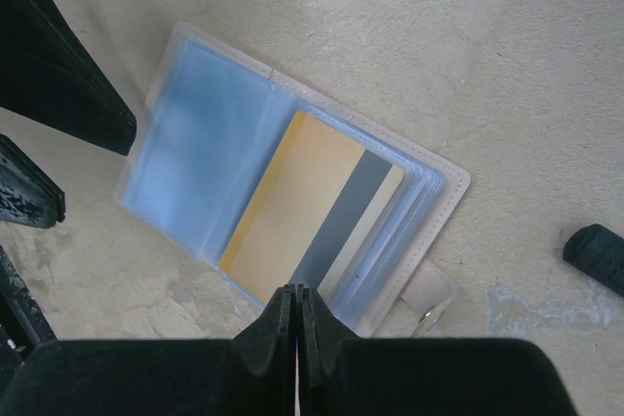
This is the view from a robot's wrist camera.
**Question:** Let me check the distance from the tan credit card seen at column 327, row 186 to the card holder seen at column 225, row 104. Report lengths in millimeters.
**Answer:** ~64 millimeters.

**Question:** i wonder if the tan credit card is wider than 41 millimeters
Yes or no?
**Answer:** Yes.

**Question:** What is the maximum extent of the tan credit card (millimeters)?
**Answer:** ~85 millimeters.

